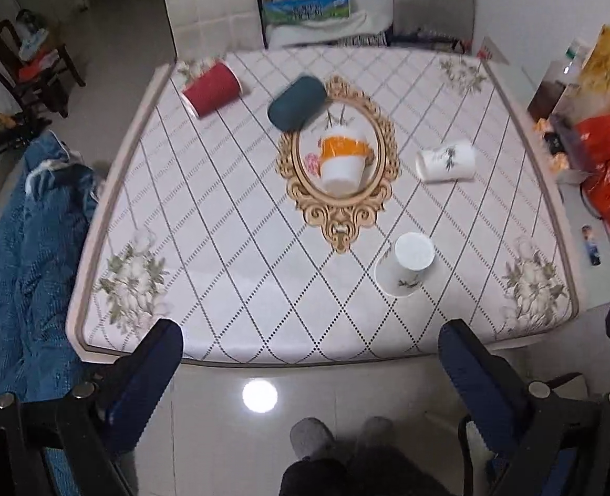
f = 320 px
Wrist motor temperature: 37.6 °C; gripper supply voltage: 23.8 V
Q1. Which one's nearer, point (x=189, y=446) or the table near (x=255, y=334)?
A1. The table near (x=255, y=334).

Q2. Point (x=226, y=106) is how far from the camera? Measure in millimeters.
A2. 622 mm.

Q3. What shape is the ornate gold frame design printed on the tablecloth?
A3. Roughly oval

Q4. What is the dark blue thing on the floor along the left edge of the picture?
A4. A bundle of blue fabric

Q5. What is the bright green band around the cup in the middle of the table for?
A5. The band is orange, not green.

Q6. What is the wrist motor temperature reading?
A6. The wrist motor temperature is 37.6 °C.

